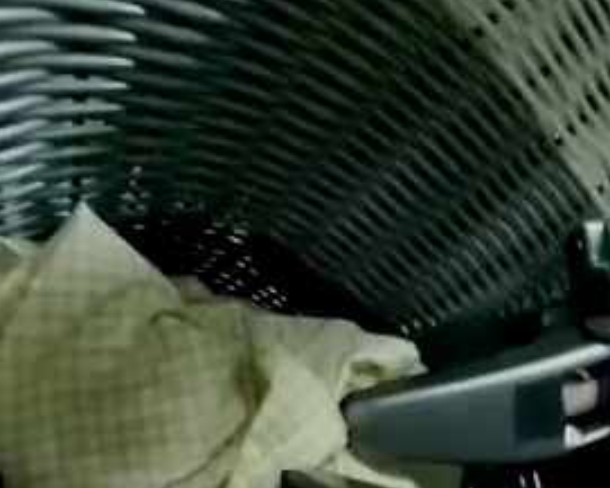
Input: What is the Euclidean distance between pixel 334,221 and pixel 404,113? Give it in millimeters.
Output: 71 mm.
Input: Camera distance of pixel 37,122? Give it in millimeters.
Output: 84 mm.
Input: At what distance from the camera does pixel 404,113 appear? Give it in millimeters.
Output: 169 mm.
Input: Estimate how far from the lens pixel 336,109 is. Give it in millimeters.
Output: 162 mm.
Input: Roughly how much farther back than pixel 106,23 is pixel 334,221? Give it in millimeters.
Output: 131 mm.
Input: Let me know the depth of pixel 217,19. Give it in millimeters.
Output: 107 mm.
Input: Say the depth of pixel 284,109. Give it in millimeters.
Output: 156 mm.
